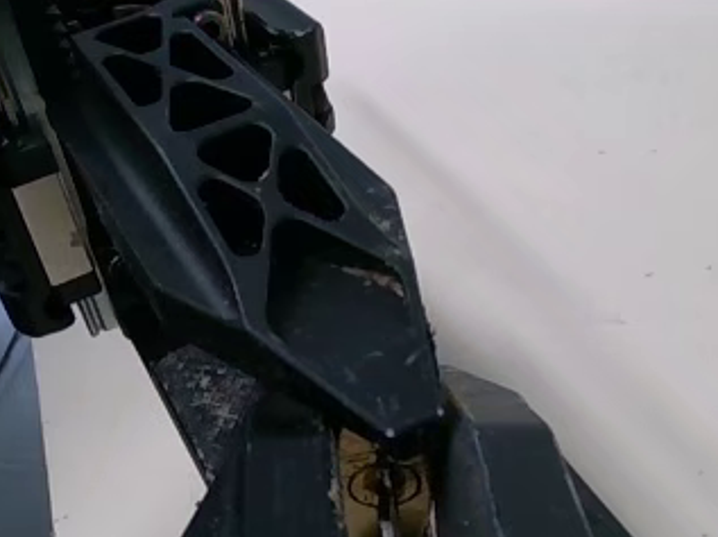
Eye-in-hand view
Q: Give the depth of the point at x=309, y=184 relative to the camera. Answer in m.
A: 0.098 meters
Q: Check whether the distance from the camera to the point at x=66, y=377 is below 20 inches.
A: yes
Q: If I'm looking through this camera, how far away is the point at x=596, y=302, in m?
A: 0.239 meters
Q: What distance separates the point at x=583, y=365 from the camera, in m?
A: 0.227 meters
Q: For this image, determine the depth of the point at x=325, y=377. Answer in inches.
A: 3.1 inches
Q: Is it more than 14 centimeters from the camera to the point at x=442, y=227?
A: yes
